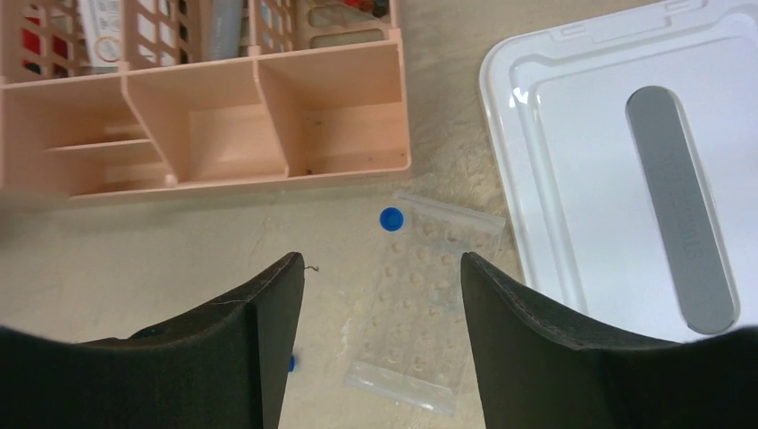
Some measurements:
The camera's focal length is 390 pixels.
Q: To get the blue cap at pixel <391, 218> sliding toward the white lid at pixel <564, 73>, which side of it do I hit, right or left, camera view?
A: left
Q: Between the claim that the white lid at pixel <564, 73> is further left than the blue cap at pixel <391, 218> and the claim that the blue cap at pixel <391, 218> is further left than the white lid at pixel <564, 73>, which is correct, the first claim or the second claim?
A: the second claim
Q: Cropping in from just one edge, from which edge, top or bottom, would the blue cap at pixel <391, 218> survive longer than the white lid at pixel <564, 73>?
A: top
